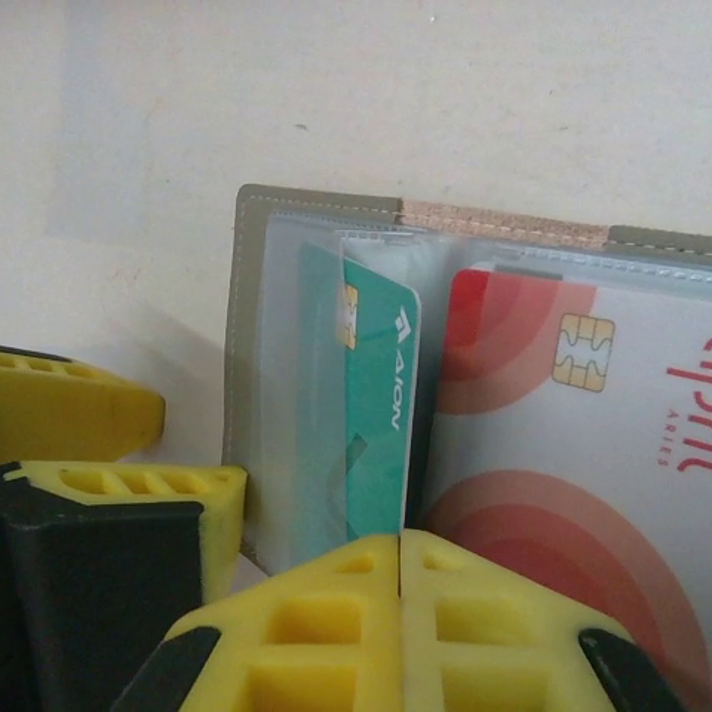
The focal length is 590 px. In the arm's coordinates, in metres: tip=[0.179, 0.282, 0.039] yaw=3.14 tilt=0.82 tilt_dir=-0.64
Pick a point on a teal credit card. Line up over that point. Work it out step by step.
Teal credit card: at (380, 393)
Where the gripper would land: (467, 535)
Offset right in the picture ≈ -0.007 m
Offset up in the picture ≈ 0.027 m
Picture right, in the arm's axes = (cos(yaw), sin(yaw)) = (cos(3.14), sin(3.14)) = (-1.000, 0.002)
Picture up, in the arm's axes = (-sin(yaw), cos(yaw)) = (-0.002, -1.000)
Move = offset right × picture right + offset up × picture up = -0.007 × (-1.000, 0.002) + 0.027 × (-0.002, -1.000) = (0.007, -0.027) m
New position = tip + move = (0.179, 0.282) + (0.007, -0.027) = (0.186, 0.255) m
Length of the move = √(0.007² + (-0.027)²) = 0.028 m
Lined up to begin with (within 0.02 m)? 0.028 ≥ 0.02, so no
